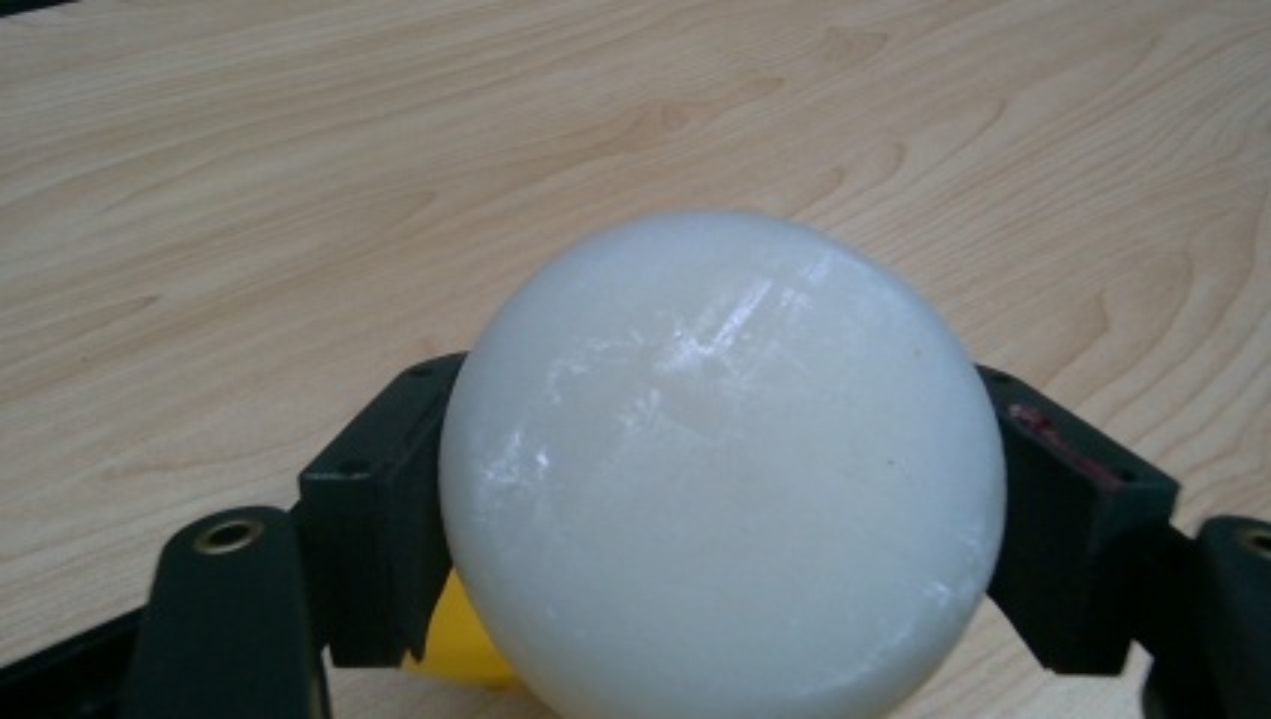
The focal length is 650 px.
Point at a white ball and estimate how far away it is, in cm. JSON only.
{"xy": [726, 489], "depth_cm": 6.0}
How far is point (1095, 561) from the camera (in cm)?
6.5
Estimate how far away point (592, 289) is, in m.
0.07
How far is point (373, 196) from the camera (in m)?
0.24
